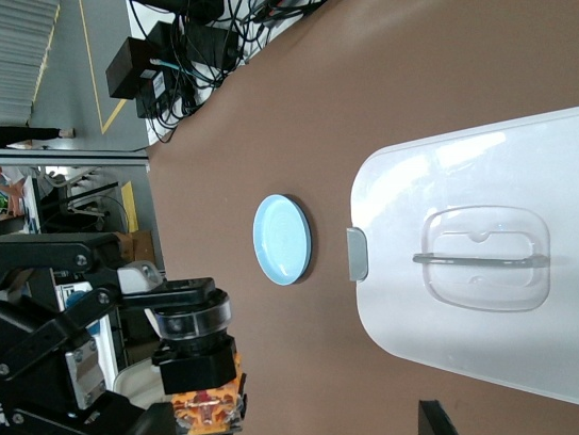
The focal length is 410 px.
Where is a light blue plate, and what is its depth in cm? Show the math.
Location: (282, 240)
Edge pixels: (282, 196), (282, 285)
Apparent size = 285 - 196 = 89 px
Actual size ~ 18.2 cm
Depth = focal length * actual size / apparent size = 410 * 18.2 / 89 = 83.8 cm
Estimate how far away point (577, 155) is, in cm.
31.2
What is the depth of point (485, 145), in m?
0.363
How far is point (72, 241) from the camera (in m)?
0.178
